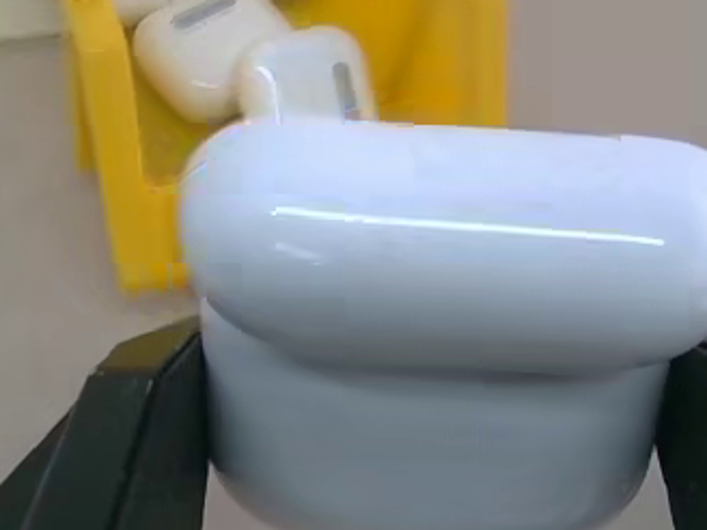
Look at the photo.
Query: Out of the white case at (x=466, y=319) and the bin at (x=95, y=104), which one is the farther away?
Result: the bin
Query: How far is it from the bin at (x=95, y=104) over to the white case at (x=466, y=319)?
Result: roughly 16.5 cm
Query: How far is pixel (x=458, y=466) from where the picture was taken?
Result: roughly 8.5 cm
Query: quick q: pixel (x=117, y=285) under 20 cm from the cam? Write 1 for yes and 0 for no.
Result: 0
